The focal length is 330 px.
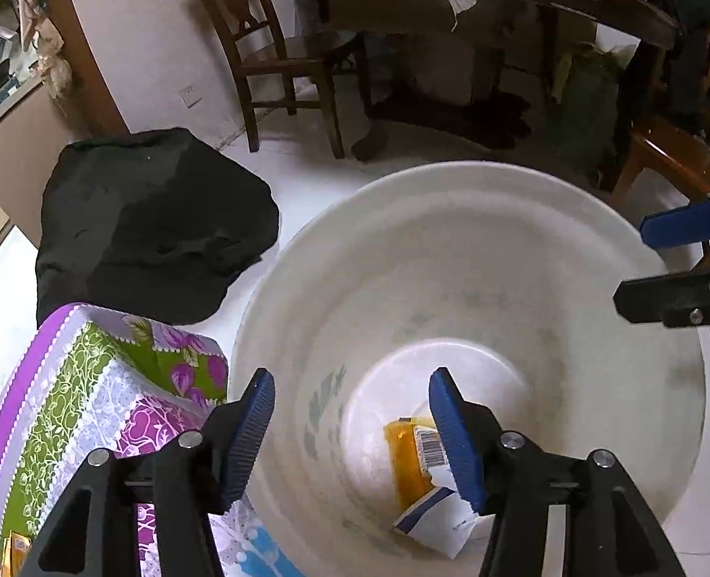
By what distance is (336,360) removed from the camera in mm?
261

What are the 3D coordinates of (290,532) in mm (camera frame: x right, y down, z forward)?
(-25, 94, 101)

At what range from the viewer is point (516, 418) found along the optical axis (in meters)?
0.284

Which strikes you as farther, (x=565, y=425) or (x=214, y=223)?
(x=214, y=223)

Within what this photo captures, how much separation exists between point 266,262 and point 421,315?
70.3cm

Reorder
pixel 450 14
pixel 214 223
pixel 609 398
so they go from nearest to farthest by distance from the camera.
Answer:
1. pixel 609 398
2. pixel 450 14
3. pixel 214 223

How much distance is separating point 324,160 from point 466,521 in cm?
119.4

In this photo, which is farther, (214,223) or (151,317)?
(214,223)

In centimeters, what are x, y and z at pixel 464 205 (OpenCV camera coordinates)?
(7.0, -5.3, 20.1)

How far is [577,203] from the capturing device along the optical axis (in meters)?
0.168

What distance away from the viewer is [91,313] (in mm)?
240

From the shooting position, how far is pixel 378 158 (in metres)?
1.136

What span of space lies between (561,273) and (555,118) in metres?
1.271

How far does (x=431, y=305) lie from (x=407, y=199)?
0.135 meters

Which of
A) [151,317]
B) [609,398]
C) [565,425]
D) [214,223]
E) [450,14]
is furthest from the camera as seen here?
[214,223]

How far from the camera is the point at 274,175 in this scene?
1.157 metres

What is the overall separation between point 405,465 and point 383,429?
0.046 m

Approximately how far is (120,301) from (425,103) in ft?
3.650

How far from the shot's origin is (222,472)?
0.066 m

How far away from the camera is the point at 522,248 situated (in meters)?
0.217

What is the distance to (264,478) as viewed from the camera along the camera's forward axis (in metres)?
0.118

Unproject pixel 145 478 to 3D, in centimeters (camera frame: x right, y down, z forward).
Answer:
(-5.2, 4.8, 6.1)

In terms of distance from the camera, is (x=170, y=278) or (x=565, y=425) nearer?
(x=565, y=425)
